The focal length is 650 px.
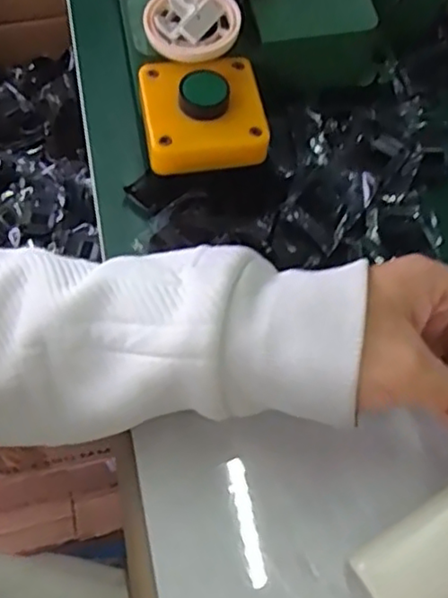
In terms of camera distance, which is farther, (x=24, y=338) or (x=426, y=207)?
(x=426, y=207)

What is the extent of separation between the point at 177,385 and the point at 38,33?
59.3cm

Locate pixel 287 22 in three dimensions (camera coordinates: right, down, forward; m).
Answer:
(0.039, -0.170, 0.395)

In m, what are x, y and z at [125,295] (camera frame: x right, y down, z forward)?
(-0.042, -0.001, 0.275)

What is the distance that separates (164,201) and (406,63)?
19.7cm

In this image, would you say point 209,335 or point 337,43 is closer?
point 209,335

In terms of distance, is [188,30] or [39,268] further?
[188,30]

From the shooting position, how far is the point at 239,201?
0.382 metres

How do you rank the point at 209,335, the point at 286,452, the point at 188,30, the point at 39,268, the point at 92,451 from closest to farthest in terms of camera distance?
the point at 209,335 < the point at 39,268 < the point at 286,452 < the point at 188,30 < the point at 92,451

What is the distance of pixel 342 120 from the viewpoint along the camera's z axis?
0.411 m

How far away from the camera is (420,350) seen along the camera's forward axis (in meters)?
0.257

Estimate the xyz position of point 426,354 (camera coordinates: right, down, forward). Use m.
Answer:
(0.080, 0.022, 0.258)

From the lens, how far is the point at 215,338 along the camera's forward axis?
0.846 ft

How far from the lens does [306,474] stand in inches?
12.99

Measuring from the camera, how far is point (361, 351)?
25.1 cm

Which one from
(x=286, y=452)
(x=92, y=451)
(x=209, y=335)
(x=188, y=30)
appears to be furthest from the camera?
(x=92, y=451)

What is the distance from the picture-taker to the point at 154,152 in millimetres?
358

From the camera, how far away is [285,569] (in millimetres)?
312

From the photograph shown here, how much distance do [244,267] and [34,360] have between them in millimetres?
98

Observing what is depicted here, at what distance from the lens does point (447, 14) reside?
0.469 m

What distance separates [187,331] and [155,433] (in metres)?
0.077

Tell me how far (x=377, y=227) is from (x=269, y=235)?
6.5 centimetres

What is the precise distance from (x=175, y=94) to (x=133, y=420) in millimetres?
182
